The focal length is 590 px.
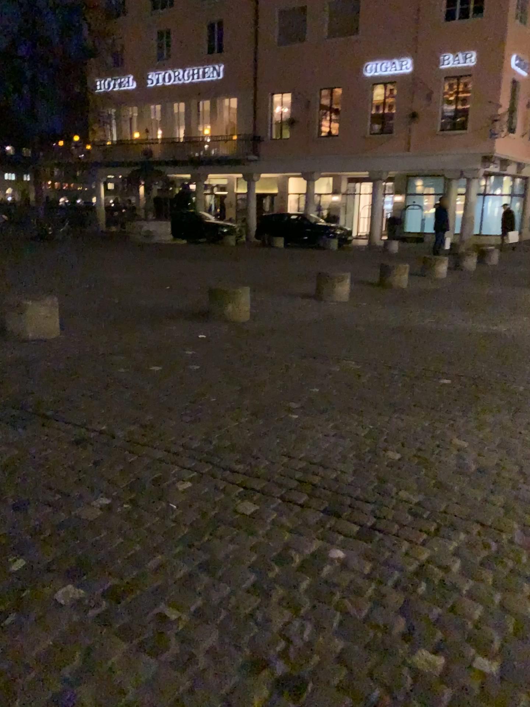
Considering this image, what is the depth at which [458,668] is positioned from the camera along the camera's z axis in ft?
5.43

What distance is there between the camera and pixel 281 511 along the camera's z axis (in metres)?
2.51

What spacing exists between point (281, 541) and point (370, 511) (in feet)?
1.51

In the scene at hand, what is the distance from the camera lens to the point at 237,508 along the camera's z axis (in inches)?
99.6

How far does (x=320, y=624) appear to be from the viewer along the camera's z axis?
6.02 ft

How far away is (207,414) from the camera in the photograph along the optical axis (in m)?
3.70

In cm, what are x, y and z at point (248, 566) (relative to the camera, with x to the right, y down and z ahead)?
(-6, 80, 212)

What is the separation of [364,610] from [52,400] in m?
2.77

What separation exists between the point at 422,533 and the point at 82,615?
4.32ft

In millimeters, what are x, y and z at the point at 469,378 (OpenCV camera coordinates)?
(1598, 254, 4555)

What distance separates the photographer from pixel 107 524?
2.39 metres

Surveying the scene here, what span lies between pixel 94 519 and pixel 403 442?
5.69 feet

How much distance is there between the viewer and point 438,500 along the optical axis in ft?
8.65

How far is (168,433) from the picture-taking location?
337 centimetres

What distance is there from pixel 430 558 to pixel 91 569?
1.25 meters

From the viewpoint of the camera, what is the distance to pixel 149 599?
76.3 inches

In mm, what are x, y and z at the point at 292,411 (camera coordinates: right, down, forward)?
(186, 425, 3787)

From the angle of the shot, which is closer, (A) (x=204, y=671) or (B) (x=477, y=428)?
(A) (x=204, y=671)

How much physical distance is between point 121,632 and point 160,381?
2.72 metres
